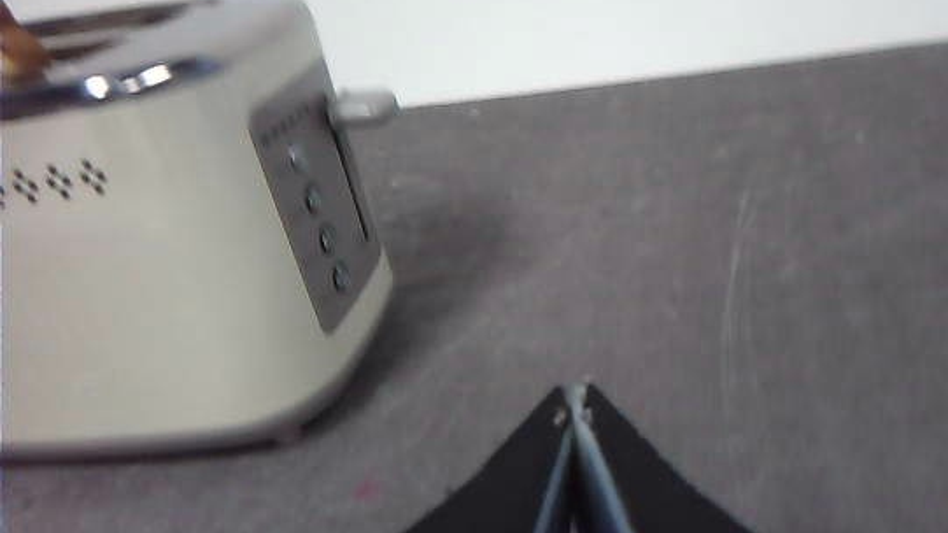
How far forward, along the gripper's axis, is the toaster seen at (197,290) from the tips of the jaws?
around 0.18m
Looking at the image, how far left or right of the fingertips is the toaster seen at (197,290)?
left 0.15m
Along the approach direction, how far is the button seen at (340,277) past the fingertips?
around 0.24m
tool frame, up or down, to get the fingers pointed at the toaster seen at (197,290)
down
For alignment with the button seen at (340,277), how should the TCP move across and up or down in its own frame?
left 0.11m, down 0.07m
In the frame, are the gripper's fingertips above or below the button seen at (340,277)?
below
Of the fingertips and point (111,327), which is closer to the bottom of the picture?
the fingertips
